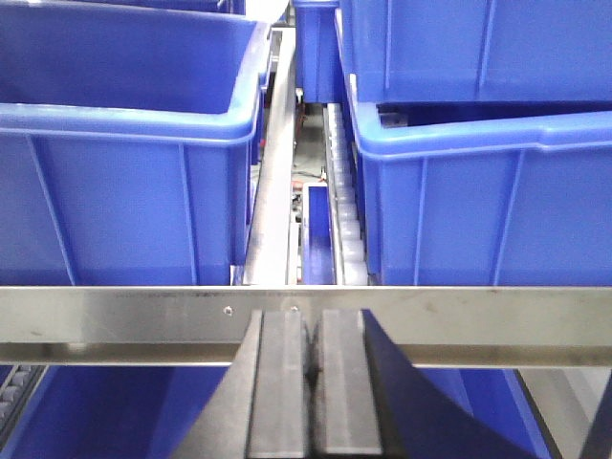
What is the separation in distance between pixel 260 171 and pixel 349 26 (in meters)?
0.240

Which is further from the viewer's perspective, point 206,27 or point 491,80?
point 206,27

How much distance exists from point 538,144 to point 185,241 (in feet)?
0.863

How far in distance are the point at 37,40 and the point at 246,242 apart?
0.404m

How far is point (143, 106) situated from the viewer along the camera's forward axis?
2.050 feet

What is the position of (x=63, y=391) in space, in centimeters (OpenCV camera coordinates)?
(-39.9, 29.4, 79.2)

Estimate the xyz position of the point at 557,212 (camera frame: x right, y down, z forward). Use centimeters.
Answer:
(18.6, -0.1, 35.4)

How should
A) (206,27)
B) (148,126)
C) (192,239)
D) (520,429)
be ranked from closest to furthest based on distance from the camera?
(148,126)
(192,239)
(206,27)
(520,429)

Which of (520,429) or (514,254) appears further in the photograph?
(520,429)

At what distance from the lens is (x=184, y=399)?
34.53 inches

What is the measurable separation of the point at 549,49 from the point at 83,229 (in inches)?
14.32

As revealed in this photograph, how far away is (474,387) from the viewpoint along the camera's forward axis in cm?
88.1

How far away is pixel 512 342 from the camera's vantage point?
0.392 m

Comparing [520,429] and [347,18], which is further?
[520,429]

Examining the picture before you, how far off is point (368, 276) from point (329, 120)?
365mm

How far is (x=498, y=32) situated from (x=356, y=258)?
233 millimetres

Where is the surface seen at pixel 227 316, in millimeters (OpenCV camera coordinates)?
(-63, 83, 382)

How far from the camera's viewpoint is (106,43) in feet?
1.937

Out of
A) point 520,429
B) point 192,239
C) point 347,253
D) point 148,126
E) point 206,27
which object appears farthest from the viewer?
point 520,429

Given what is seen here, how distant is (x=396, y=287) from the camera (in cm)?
37.5

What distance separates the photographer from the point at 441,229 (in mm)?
369

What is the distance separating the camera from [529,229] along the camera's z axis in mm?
365

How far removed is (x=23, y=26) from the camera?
58.4 cm
